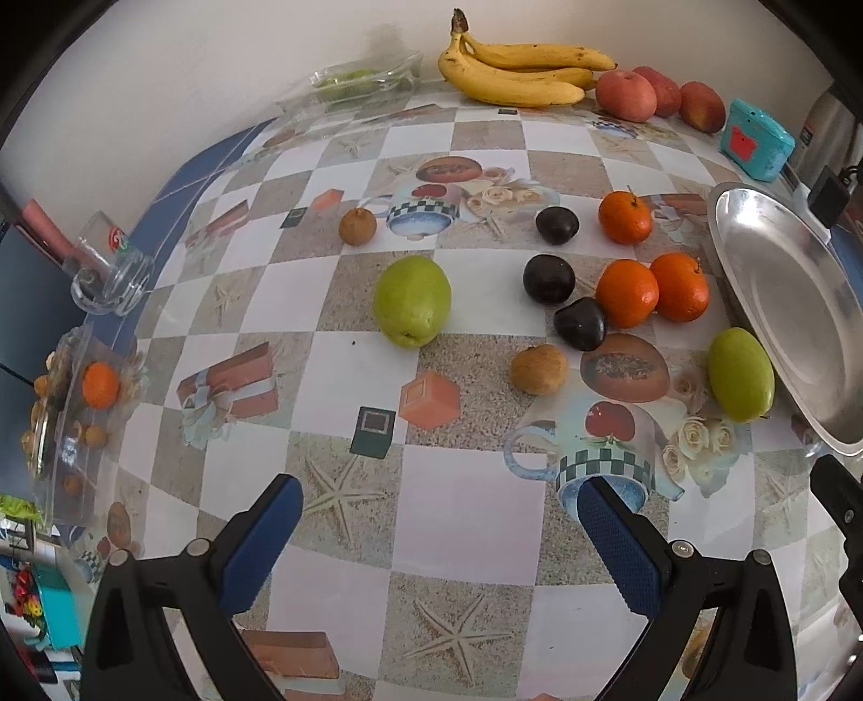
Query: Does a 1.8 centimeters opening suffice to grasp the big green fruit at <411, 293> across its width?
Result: no
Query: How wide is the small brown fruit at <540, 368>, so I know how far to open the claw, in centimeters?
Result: 2.6 centimeters
